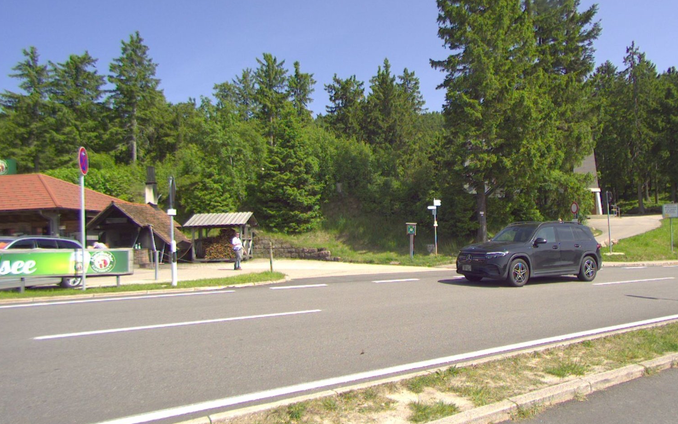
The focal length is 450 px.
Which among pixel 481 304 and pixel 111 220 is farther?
pixel 111 220

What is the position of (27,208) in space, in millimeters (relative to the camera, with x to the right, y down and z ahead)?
(-17432, -143, 26572)

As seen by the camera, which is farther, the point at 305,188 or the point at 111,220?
the point at 305,188

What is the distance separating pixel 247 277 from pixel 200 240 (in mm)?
17770

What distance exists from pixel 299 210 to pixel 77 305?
71.1ft

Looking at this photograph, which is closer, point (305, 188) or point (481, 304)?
point (481, 304)

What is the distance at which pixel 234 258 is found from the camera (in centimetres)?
2264

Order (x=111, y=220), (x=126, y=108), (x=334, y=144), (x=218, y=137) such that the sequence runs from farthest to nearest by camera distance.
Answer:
(x=126, y=108), (x=334, y=144), (x=218, y=137), (x=111, y=220)

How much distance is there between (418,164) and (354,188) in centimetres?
487

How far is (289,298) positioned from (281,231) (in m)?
21.2

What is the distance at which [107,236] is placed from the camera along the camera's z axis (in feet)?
93.6

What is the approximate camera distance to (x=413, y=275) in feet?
42.1

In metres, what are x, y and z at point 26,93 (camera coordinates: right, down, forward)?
(-37.36, -13.58, 57.22)

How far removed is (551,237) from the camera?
11543mm

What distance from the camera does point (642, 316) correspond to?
6.74 m

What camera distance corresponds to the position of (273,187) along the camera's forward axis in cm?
2965

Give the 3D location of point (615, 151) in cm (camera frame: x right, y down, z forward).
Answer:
(3799, -804, 5866)

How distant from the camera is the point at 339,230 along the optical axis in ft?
95.3

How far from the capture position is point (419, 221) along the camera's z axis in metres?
28.6

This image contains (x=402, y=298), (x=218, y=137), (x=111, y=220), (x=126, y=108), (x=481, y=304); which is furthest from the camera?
(x=126, y=108)

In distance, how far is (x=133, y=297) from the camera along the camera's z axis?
8989 millimetres

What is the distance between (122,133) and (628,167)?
6681cm

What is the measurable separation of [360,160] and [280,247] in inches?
341
